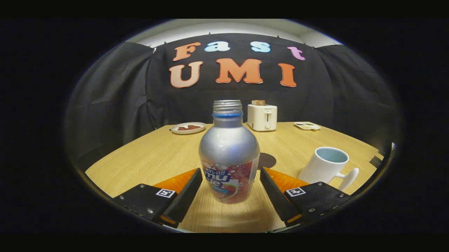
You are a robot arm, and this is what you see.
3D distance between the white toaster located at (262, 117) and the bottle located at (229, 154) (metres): 0.448
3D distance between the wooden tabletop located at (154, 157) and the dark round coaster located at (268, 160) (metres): 0.324
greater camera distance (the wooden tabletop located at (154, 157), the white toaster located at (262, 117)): white toaster
